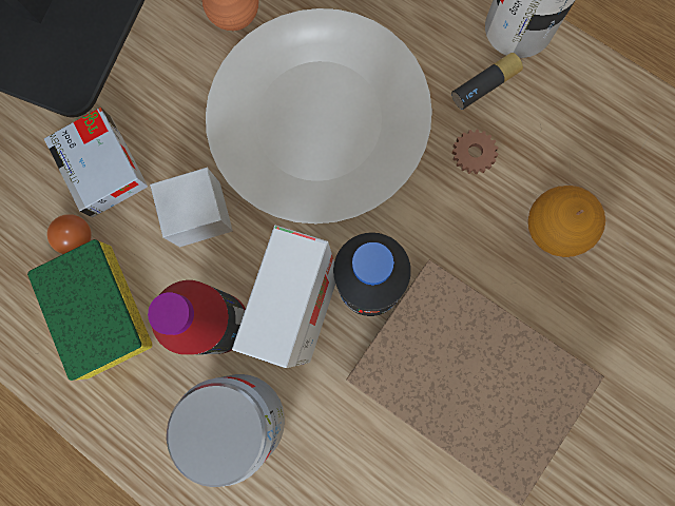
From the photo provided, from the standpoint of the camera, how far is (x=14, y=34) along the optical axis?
24.33 inches

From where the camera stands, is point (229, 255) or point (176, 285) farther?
point (229, 255)

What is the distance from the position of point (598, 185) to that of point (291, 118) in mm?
306

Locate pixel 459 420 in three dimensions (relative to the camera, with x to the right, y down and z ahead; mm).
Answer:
(102, 140, 499)

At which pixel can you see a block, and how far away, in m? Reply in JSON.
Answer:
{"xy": [191, 208], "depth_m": 0.536}

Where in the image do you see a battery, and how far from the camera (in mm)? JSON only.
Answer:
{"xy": [487, 80], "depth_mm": 577}

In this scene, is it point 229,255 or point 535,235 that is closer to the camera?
point 535,235

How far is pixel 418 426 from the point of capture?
49.9 cm

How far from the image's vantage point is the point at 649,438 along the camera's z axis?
1.764 feet

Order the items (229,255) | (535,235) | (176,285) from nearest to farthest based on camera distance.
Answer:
(176,285) → (535,235) → (229,255)

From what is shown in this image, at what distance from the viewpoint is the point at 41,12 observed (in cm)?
61.4

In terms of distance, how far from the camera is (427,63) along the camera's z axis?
0.604 m

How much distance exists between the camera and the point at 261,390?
1.634 feet

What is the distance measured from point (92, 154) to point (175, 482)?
0.324 metres

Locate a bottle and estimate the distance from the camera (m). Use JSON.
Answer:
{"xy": [195, 318], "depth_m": 0.437}

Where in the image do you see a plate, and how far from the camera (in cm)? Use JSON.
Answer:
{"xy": [319, 116], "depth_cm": 59.6}

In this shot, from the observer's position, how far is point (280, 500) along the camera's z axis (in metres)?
0.541

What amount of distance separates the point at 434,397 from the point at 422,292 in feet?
0.294

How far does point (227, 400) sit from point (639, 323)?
1.247ft

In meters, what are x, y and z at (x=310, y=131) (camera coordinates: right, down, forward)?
(-0.027, -0.122, 0.593)

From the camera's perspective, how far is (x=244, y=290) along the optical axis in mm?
574
